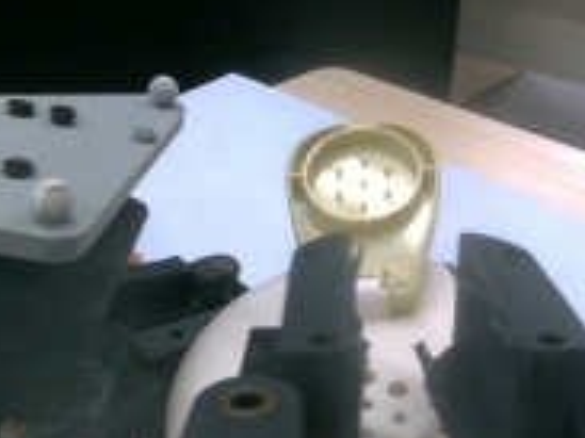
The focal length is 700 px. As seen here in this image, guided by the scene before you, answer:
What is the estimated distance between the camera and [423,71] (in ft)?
4.502

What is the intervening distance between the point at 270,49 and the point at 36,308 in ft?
3.254

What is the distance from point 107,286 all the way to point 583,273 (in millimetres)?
264

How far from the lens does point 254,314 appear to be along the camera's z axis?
13.6 cm

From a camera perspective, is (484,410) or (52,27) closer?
(484,410)

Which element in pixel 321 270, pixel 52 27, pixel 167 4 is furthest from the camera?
pixel 167 4

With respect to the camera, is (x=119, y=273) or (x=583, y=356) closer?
(x=583, y=356)

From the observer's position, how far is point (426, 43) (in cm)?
134.4

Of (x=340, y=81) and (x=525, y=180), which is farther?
(x=340, y=81)

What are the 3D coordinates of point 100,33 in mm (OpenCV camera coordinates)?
(-227, -221, 860)

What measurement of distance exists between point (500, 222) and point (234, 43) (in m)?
0.724

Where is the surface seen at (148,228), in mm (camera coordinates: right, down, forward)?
(-79, 6, 393)

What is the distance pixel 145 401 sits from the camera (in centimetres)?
15.5

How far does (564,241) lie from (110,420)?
0.873ft

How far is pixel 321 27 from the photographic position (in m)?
1.124

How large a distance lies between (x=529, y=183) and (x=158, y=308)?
1.010ft

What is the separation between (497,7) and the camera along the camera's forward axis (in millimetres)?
1588

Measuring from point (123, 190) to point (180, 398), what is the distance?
0.049m

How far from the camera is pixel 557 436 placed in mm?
72

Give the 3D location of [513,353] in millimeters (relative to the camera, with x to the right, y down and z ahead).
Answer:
(24, 14, 72)

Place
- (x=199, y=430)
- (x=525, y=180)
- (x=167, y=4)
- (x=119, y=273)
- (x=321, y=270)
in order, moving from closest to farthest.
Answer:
(x=199, y=430) → (x=321, y=270) → (x=119, y=273) → (x=525, y=180) → (x=167, y=4)

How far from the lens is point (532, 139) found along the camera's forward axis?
0.476 m

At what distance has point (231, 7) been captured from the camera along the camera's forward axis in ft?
3.232
